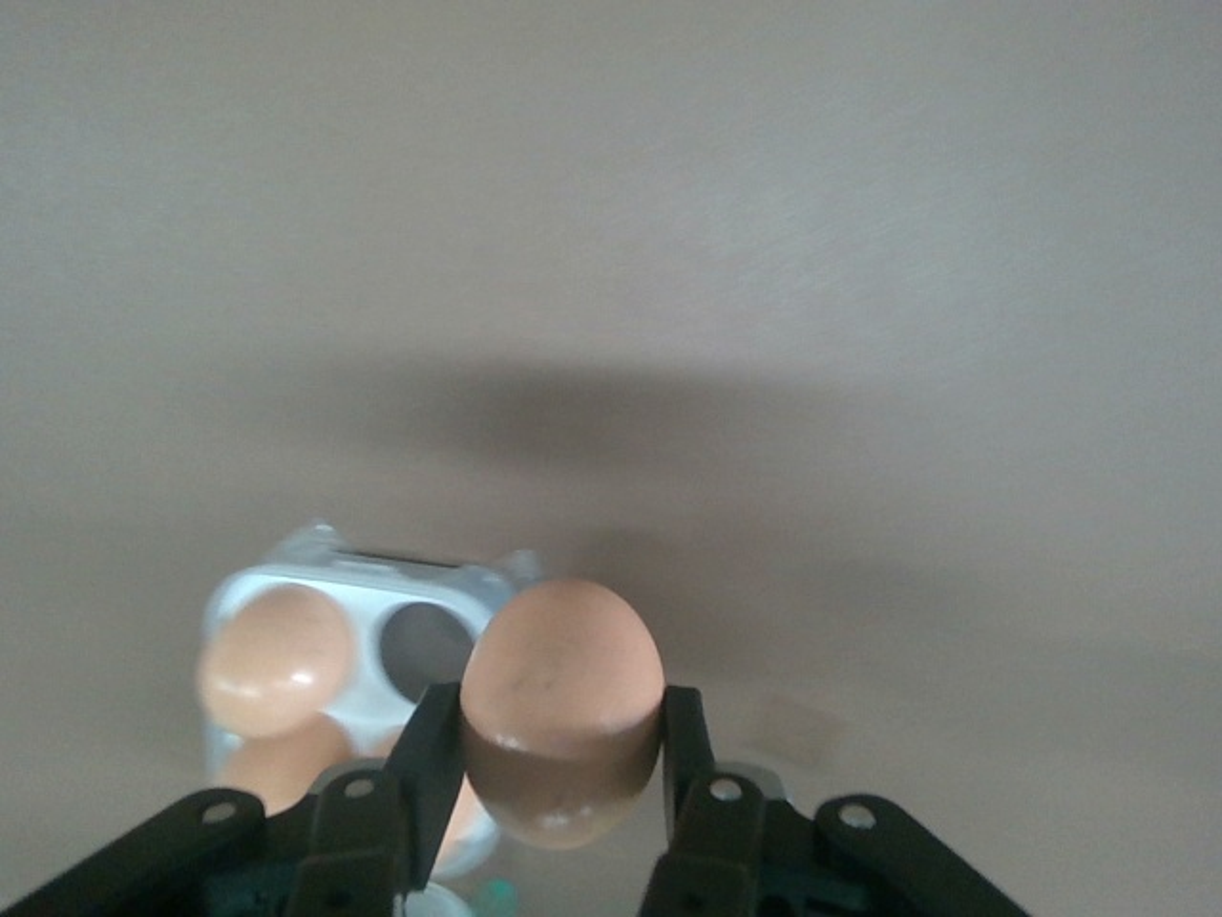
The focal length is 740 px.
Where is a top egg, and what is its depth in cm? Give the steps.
Pixel: (277, 663)
Edges: (217, 723), (336, 604)
Size in pixels = √((336 − 217)² + (723 − 604)²) = 168 px
Physical size ≈ 5.0 cm
Distance = focal length × physical size ÷ size in pixels = 740 × 5.0 ÷ 168 = 22.0 cm
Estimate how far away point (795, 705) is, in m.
0.258
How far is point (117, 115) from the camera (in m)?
0.256
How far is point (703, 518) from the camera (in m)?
0.251
